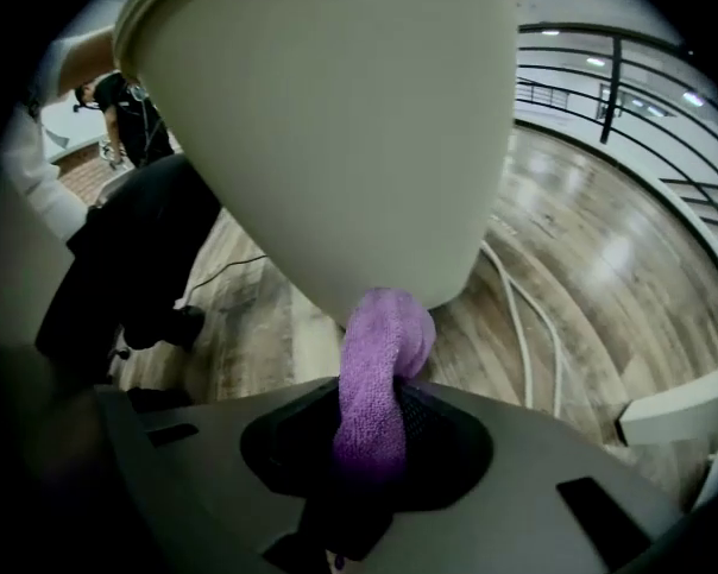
- the purple cloth seen at [379, 365] or pixel [233, 294] in front: The purple cloth seen at [379, 365].
- range the purple cloth seen at [379, 365] to pixel [459, 358]: 7.5 inches.
- camera-to-pixel [203, 283] distance: 21.9 inches.
- range pixel [233, 294] to pixel [243, 328]: 5.8 inches.
- pixel [307, 333]-pixel [495, 364] closer to camera: Pixel [495, 364].
- distance camera to pixel [459, 358]: 8.5 inches.
- Euclidean pixel [274, 319]–pixel [203, 283]: 18.0 inches.
